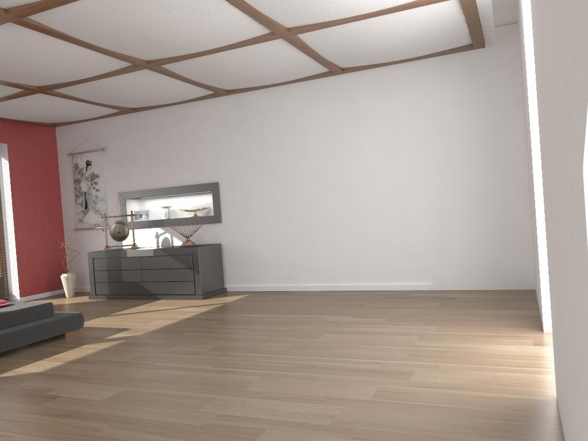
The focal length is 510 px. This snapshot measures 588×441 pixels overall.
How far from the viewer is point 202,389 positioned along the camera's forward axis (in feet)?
9.11

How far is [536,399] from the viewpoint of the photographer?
2.30m

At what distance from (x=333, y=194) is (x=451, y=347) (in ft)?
9.22

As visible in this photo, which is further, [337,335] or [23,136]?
[23,136]

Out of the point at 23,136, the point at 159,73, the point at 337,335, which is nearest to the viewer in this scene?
the point at 337,335

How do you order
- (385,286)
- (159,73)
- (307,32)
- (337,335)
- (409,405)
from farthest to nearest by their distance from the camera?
(385,286), (159,73), (307,32), (337,335), (409,405)

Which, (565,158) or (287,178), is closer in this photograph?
(565,158)

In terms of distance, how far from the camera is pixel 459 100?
518 cm

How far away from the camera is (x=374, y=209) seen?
5577 millimetres

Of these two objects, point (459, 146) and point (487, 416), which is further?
point (459, 146)

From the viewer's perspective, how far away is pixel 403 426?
213 cm

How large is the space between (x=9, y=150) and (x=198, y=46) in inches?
155

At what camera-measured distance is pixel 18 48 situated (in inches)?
155

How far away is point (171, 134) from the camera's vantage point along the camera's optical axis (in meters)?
6.61

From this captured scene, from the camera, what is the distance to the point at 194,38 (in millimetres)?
3950

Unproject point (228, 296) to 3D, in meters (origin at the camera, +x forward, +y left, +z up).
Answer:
(5.95, 0.77, -0.89)

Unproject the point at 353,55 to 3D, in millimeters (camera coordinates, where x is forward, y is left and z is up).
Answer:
(4748, -554, 1534)

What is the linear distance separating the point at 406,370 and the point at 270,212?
11.5 feet

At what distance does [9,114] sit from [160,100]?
6.12 ft

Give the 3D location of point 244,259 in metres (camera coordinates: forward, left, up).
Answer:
(6.26, 0.60, -0.48)

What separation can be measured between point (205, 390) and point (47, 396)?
0.90 meters

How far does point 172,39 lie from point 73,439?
2.89m

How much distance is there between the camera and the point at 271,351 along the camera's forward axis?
3442 millimetres
